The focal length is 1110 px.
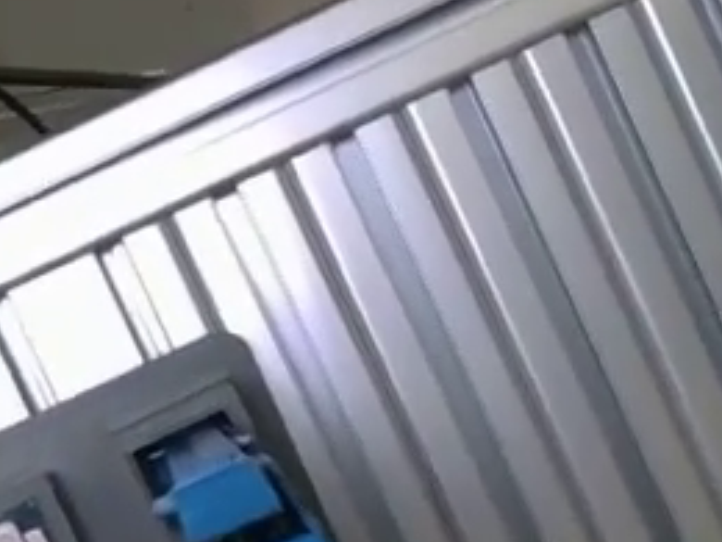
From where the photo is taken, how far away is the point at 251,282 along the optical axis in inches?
13.51

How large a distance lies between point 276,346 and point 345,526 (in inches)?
2.34

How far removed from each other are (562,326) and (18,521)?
0.583 feet

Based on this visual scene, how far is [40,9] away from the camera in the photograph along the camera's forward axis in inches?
44.57

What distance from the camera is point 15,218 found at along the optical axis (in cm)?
33.2

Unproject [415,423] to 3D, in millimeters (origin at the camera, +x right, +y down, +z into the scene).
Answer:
(16, 48, 347)

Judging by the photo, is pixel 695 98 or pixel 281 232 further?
pixel 695 98

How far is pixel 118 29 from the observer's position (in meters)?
1.143

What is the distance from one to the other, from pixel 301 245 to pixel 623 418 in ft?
0.372

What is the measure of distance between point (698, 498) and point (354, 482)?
0.352 feet

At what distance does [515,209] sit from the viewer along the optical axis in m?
0.361

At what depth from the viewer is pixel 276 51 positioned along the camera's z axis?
13.71 inches

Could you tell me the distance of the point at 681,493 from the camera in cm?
35.8

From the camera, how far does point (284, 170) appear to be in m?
0.348

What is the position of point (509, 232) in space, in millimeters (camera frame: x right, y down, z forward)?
(45, -11, 357)

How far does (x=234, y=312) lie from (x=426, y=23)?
108 mm

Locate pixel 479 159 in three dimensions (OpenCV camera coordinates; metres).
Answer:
(0.035, -0.034, 0.360)

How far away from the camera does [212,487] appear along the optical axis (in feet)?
0.656

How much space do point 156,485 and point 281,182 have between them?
101 millimetres
